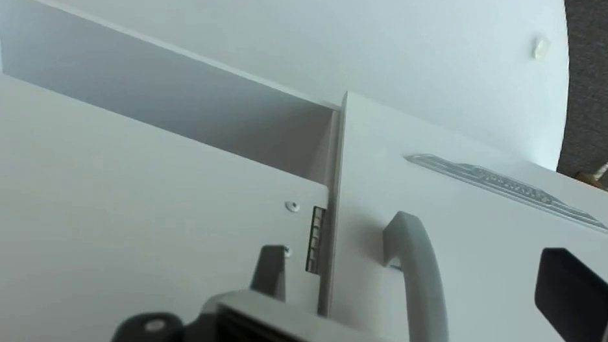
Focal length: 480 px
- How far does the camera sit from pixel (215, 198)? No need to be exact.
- ~23 cm
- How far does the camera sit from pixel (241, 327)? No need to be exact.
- ~11 cm
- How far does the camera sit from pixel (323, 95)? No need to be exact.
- ~42 cm
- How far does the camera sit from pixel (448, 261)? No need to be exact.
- ~24 cm
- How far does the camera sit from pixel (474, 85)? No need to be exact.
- ~40 cm
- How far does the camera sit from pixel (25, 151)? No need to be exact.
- ~21 cm
